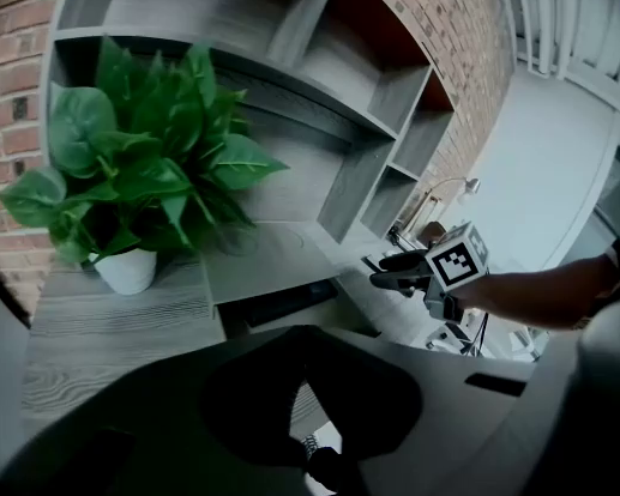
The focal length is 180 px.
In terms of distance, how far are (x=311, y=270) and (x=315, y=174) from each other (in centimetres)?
29.7

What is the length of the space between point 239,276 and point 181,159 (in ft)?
0.603

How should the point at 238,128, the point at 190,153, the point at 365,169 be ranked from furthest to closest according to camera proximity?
the point at 365,169
the point at 238,128
the point at 190,153

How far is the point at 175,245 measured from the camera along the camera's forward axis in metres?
0.169

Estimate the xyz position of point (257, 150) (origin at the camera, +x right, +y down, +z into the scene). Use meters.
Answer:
(-0.046, -0.086, 0.143)

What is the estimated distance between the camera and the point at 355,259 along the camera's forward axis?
1.734ft

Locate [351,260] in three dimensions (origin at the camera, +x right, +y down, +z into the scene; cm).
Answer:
(12.1, 3.7, 51.5)

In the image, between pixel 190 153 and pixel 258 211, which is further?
pixel 258 211

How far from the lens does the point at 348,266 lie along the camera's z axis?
19.10 inches

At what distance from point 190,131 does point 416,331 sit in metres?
0.529

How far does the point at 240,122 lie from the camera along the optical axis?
0.152 meters

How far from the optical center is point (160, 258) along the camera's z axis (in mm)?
271

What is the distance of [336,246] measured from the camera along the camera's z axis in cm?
54.6

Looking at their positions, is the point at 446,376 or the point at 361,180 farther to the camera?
the point at 361,180

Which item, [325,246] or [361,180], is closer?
[361,180]

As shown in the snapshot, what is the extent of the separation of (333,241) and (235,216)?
1.438 ft

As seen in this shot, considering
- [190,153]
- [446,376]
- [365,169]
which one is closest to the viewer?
[446,376]

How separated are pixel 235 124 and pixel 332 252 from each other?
414mm

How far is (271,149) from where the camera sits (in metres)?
0.378

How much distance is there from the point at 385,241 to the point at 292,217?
415 millimetres

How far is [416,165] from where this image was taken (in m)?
0.564

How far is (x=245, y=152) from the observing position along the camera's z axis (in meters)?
0.147

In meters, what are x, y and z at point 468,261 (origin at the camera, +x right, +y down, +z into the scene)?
(0.218, 0.021, 0.206)
